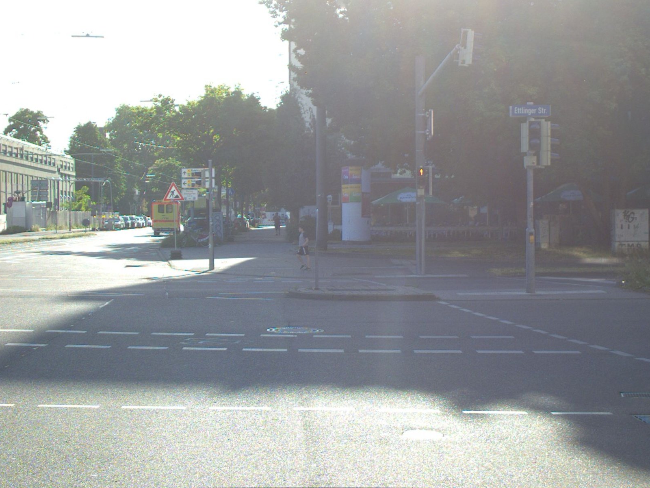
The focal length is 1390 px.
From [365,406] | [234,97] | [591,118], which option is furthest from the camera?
[234,97]

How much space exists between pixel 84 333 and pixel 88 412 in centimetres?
720

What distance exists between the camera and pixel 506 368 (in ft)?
49.0

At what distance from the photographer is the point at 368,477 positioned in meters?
8.56

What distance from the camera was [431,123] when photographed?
40.6 meters

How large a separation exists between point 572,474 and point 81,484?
306 cm

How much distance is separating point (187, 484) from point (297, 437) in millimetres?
1860

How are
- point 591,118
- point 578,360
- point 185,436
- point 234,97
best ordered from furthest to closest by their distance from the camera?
point 234,97 → point 591,118 → point 578,360 → point 185,436

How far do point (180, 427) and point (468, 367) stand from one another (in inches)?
204

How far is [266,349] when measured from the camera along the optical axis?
54.2 ft

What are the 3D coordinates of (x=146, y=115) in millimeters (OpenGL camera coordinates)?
(-10126, 7254, -78812)

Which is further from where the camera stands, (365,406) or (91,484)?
(365,406)

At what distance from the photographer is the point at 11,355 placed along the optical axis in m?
15.4

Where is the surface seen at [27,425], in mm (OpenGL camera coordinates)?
(-2206, -1337, -10309)

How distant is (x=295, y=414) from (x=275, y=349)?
204 inches

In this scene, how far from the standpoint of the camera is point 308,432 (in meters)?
10.4

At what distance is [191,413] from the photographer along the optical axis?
11.2m

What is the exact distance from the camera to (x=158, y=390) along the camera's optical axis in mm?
12675

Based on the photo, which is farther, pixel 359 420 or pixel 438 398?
pixel 438 398

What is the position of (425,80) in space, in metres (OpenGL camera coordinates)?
(3.27, 5.30, -45.38)

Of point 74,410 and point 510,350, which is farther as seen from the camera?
point 510,350

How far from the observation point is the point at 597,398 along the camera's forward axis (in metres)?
12.7

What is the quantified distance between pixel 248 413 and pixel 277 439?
4.51 feet
